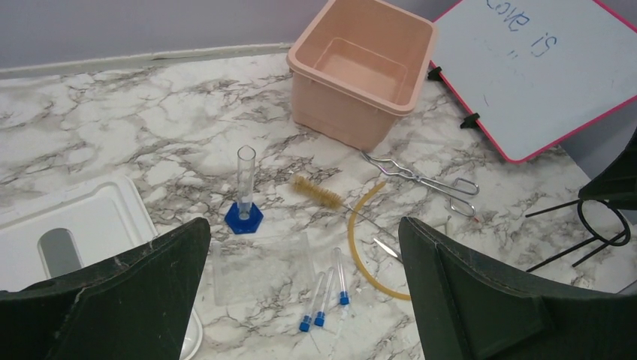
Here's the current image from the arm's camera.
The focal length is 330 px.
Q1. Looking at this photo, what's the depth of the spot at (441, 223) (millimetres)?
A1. 568 mm

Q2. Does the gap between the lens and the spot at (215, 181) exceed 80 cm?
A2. no

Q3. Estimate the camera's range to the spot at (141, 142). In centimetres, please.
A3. 52.9 cm

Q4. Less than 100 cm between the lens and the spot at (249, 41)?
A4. yes

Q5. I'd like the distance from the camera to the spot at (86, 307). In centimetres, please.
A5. 6.8 cm

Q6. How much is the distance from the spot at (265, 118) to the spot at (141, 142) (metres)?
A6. 0.214 m

